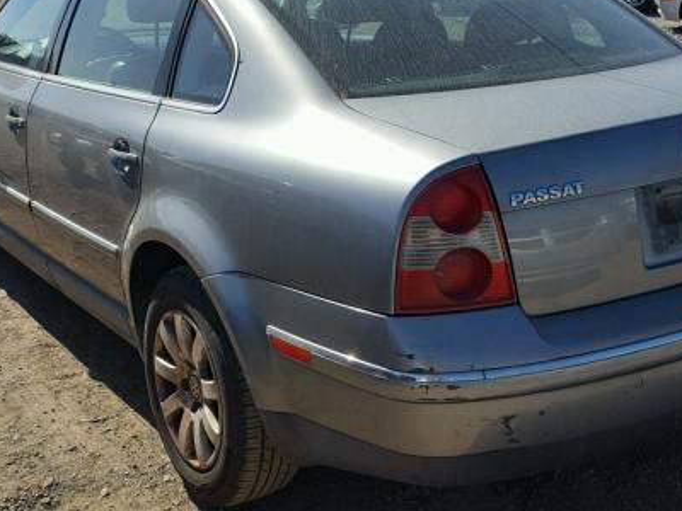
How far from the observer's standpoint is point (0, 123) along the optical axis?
15.3ft

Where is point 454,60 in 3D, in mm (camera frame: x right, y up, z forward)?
(339, 584, 3327)

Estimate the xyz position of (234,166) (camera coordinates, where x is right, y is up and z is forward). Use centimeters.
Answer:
(-29, 24, 308)

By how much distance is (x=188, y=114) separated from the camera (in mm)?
3385

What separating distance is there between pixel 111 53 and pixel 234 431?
1554 millimetres

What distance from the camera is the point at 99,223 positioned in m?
3.81

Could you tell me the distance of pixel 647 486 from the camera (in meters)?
3.45

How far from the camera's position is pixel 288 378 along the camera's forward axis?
2.92 meters

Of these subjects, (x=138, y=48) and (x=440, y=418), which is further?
(x=138, y=48)

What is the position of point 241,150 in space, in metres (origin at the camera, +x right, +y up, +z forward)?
(-0.27, 0.29, 3.09)

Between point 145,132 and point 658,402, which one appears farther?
point 145,132

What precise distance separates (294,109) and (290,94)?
63 mm

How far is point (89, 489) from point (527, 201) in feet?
6.04

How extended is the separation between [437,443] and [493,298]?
0.37m

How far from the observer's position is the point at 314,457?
3.00 meters

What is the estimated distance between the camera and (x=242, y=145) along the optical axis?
310cm

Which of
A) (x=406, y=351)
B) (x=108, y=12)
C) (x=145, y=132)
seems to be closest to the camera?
(x=406, y=351)

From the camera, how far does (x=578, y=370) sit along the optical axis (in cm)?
264

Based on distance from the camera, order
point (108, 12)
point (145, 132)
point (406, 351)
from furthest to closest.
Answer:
point (108, 12) > point (145, 132) > point (406, 351)

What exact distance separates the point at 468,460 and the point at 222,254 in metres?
0.88

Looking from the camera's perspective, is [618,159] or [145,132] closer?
[618,159]

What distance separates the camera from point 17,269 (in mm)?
5889

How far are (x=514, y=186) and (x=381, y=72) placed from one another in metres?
0.73
